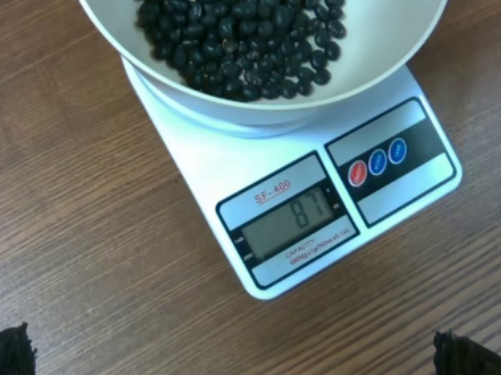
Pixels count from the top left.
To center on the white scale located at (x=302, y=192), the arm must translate right.
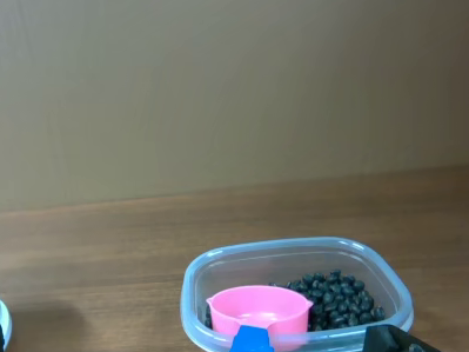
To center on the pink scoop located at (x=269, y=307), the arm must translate right.
